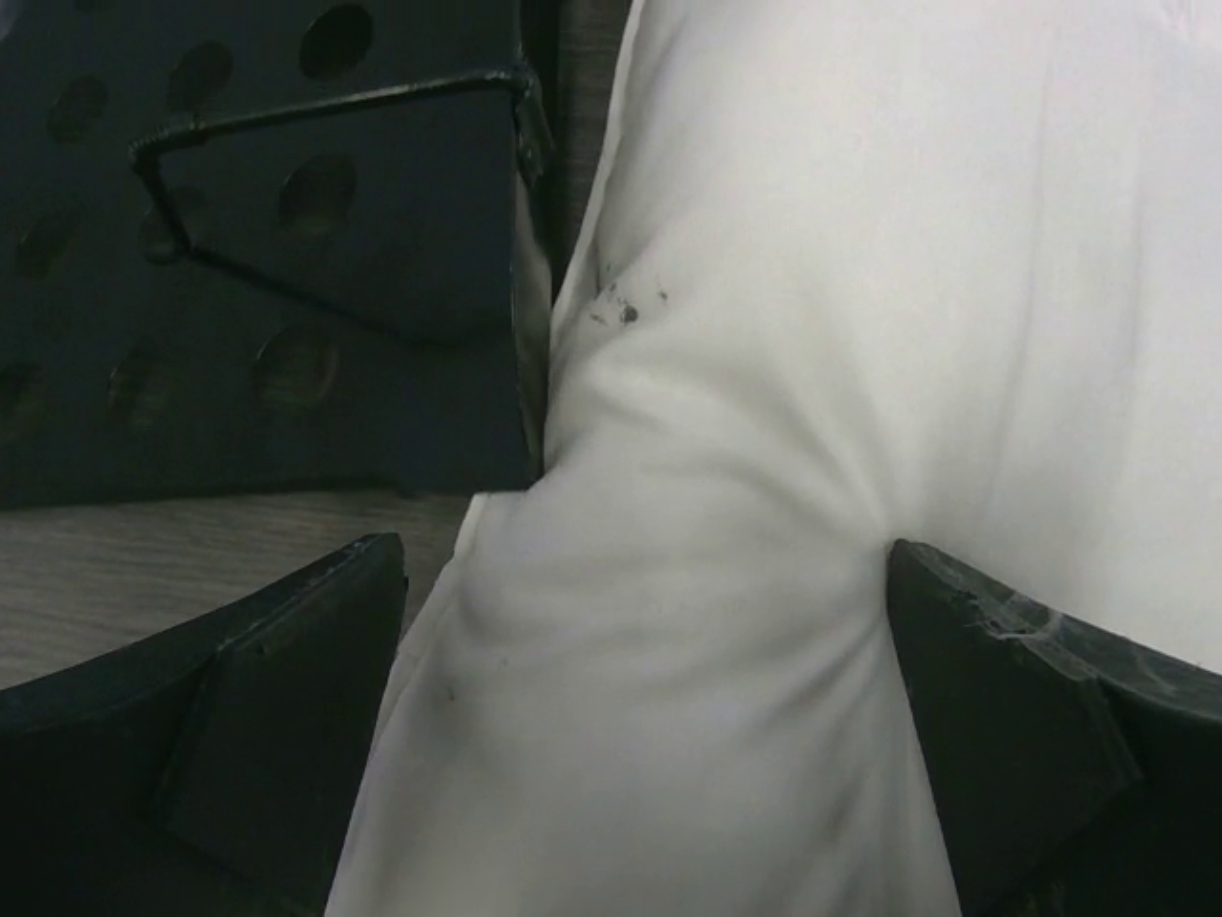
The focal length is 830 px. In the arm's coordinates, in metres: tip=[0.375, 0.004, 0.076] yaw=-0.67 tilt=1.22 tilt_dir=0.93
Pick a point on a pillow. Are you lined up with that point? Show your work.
Pillow: at (1014, 300)
Where the gripper would land, going straight down: (645, 565)
Offset right in the image ≈ 0.069 m
Offset up in the image ≈ 0.046 m
Image right, in the arm's axes = (cos(yaw), sin(yaw)) = (cos(-0.67), sin(-0.67)) = (0.784, -0.621)
Image up, in the arm's axes = (-sin(yaw), cos(yaw)) = (0.621, 0.784)
Move = offset right × image right + offset up × image up = 0.069 × (0.784, -0.621) + 0.046 × (0.621, 0.784) = (0.083, -0.007) m
Target = tip + move = (0.375, 0.004) + (0.083, -0.007) = (0.458, -0.003) m
Distance to move = √(0.083² + (-0.007)²) = 0.083 m
Lined up (within 0.02 m)? 0.083 ≥ 0.02, so no
